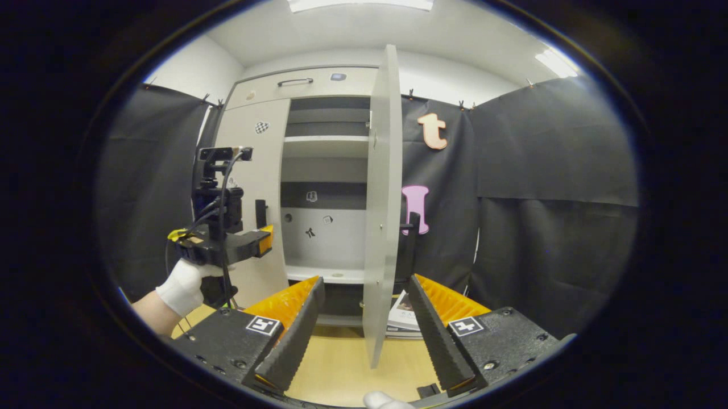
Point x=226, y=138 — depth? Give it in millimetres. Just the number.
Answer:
399
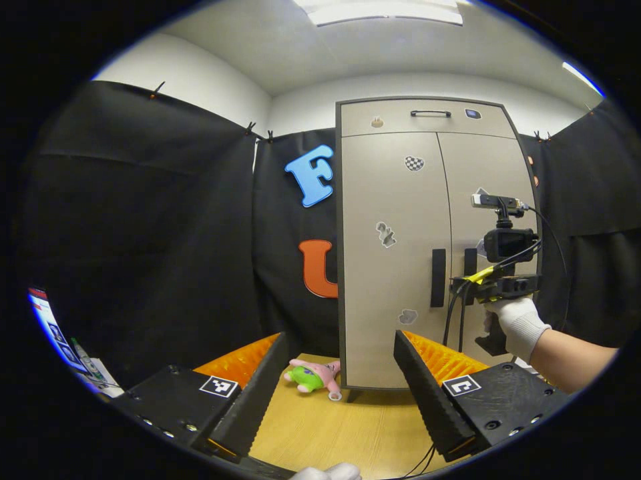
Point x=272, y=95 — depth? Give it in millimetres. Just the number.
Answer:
1657
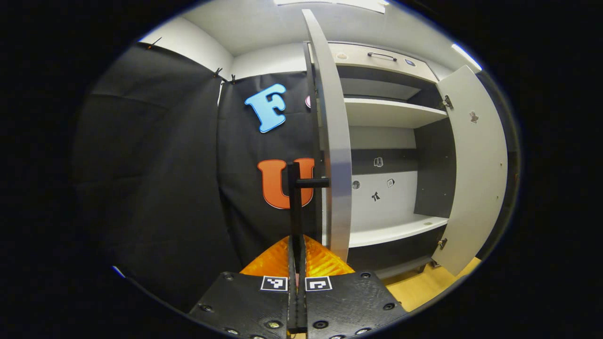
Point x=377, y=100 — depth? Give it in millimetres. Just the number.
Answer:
280
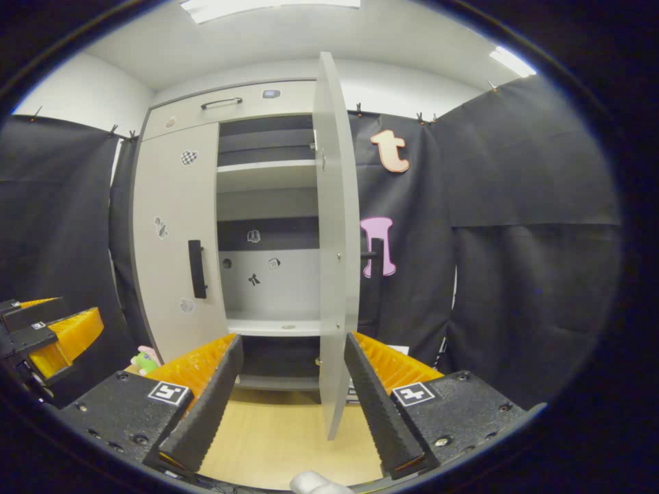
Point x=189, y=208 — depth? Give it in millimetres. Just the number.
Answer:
421
